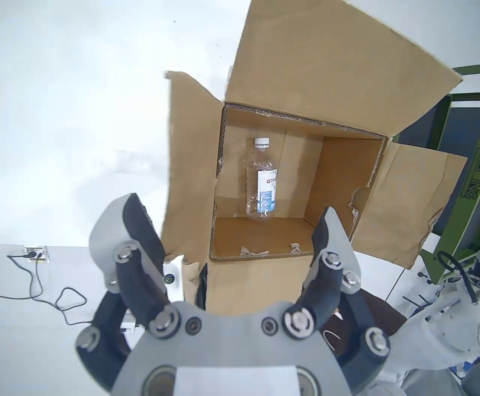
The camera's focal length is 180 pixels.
the bottle at (260, 168) is the destination; in depth from the camera, the box at (322, 80) goes farther
In this shot, the vertical image direction of the box at (322, 80) with respect to the bottle at (260, 168) is up.
